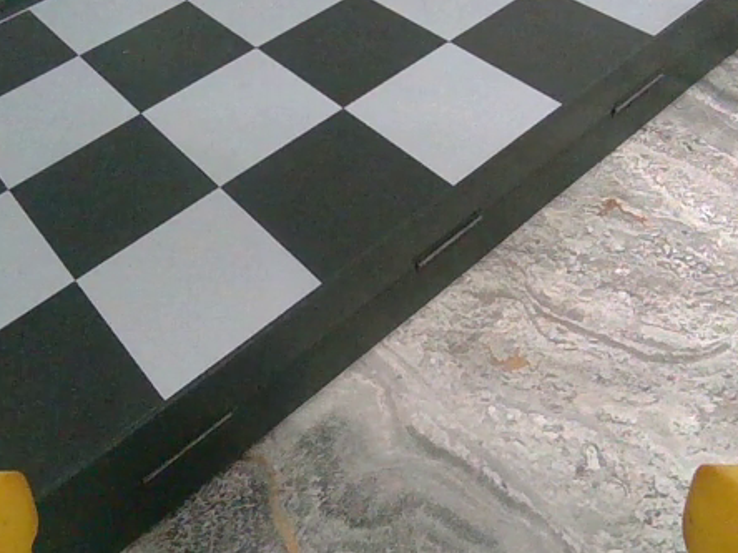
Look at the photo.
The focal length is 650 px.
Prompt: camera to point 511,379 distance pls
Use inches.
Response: 6.6

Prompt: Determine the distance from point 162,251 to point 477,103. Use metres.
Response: 0.088

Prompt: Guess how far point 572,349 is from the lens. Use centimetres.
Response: 17.1

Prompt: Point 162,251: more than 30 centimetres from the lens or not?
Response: Nope

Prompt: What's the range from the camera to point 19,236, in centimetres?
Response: 15.3

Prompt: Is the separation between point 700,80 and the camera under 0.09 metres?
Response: Nope

